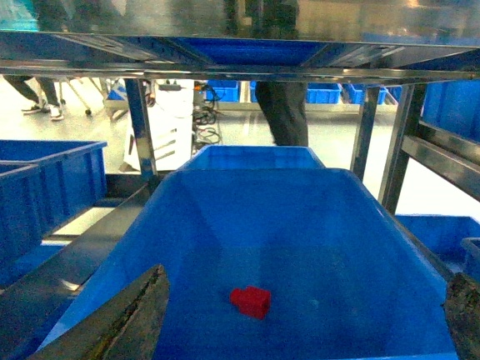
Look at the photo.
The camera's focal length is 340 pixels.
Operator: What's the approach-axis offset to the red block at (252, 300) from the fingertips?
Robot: Roughly 28.0 centimetres
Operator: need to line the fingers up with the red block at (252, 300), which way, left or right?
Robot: Left
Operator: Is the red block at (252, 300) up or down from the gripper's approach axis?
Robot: Down
